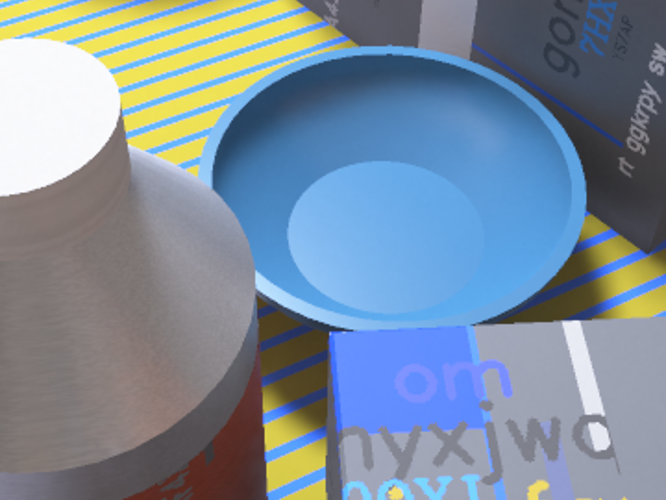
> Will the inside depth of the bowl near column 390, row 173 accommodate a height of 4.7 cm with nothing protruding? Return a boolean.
false
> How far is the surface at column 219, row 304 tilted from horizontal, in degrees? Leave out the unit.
54
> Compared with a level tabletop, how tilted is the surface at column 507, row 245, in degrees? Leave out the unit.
40
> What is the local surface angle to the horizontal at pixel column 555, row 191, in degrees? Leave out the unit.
62
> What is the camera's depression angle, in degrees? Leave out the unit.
51
